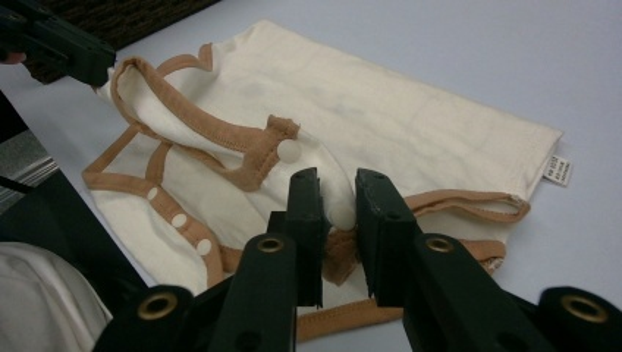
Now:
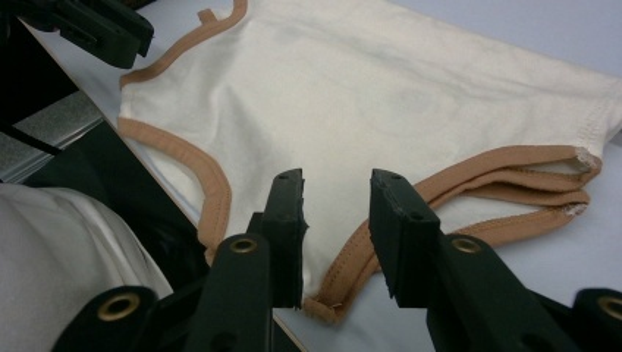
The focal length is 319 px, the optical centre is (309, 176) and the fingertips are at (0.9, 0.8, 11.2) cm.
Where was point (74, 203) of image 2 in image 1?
[29, 261]
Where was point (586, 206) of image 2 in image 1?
[502, 260]
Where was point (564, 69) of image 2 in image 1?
[494, 117]
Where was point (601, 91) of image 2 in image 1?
[525, 139]
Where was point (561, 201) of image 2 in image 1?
[484, 254]
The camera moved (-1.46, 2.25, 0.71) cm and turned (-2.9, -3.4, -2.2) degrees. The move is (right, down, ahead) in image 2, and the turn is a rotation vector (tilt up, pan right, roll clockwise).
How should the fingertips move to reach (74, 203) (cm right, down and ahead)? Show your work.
In image 1: (29, 261)
Lens distortion: small
Corrected for the turn = (29, 261) rotated by (2.9, 3.4, 2.2) degrees = (61, 231)
Shift in y = 231 - 203 = 28 px
Pixels from centre = 231 - 176 = 55 px
Depth = (focal length * move down - pixels from centre * move ahead) / shift = (319 * 2.25 - 55 * 0.71) / 28 = (717.75 - 39.05) / 28 = 678.7 / 28 = 24.2 cm
Right of the camera ~ -18.0 cm
Down from the camera ~ 2.0 cm
From the fingertips = (right, down, depth) - fingertips = (-18.0, 2.0, 24.2) - (0.9, 0.8, 11.2) = (-18.9, 1.2, 13.0) cm
Would the fingertips close on that exact spot? no
